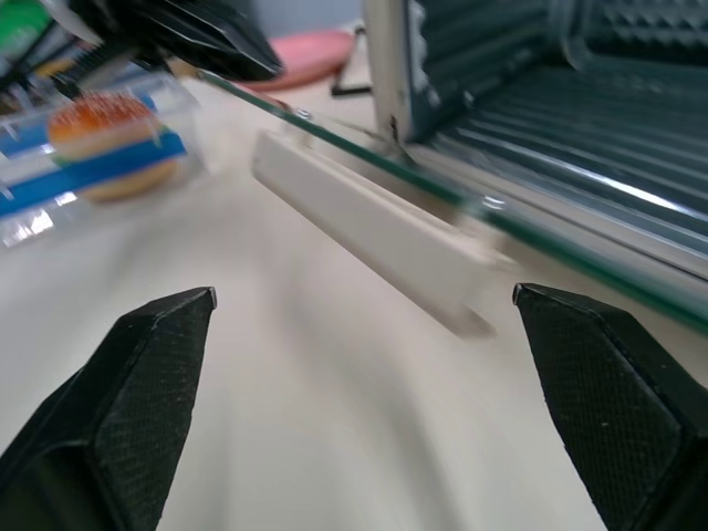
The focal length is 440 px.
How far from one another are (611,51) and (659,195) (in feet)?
0.591

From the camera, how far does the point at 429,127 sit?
30.0 cm

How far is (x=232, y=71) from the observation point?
0.224 meters

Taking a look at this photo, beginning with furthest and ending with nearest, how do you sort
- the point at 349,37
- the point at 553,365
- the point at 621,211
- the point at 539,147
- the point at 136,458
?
the point at 349,37, the point at 539,147, the point at 621,211, the point at 553,365, the point at 136,458

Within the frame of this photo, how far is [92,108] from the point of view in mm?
349

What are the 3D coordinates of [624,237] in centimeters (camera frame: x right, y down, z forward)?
(12.1, -1.1, 19.0)

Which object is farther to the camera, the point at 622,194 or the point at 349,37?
the point at 349,37

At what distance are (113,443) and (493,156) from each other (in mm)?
249

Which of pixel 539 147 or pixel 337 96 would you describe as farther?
pixel 337 96

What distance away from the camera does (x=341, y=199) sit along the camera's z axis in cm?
14.4

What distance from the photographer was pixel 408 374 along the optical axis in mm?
192

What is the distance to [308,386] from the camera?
196mm

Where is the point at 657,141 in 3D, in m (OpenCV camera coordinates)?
(0.172, -0.068, 0.241)

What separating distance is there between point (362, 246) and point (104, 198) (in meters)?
0.309

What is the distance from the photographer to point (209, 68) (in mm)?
229

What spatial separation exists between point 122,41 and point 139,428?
9.63 inches

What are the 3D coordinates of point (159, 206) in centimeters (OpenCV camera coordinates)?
(-15.6, -4.7, 36.5)

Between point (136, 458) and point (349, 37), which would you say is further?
point (349, 37)

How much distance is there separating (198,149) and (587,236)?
1.025 ft

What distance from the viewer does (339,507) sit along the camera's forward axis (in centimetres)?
15.5

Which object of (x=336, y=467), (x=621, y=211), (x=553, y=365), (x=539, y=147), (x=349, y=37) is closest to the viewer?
(x=553, y=365)

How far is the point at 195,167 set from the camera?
15.26 inches

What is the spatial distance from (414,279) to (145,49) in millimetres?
218
